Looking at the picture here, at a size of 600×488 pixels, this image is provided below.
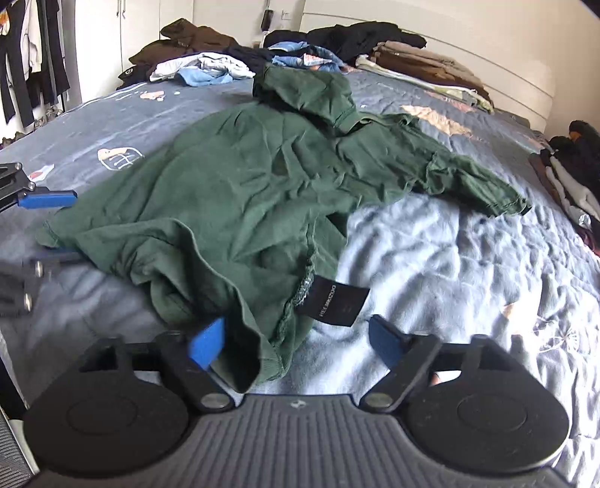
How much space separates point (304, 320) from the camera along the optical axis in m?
0.169

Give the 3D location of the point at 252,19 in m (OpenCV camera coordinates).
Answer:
(-0.345, -1.825, 1.585)

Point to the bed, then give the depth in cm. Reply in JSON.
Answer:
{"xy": [469, 270], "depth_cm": 24.1}

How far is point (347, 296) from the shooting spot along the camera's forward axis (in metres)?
0.154

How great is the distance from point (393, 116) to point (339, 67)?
67.7 centimetres

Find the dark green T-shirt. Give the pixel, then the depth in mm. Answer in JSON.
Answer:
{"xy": [240, 195], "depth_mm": 219}

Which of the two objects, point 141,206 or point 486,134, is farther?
point 486,134

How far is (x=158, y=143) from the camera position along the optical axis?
0.359 meters

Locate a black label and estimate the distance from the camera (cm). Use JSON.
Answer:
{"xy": [332, 302], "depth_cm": 15.7}

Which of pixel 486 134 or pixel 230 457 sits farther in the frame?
pixel 486 134

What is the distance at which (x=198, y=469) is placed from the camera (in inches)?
1.44

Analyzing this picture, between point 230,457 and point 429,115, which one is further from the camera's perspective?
point 429,115

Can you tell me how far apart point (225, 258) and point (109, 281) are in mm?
98

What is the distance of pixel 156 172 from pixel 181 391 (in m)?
0.216

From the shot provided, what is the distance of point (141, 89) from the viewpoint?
610mm

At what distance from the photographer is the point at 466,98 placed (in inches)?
40.12

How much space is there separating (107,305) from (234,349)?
0.358 ft

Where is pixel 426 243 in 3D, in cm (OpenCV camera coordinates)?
(13.4, -1.1, 26.7)

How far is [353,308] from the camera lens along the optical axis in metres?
0.151

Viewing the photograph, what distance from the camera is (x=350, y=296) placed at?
0.501 feet
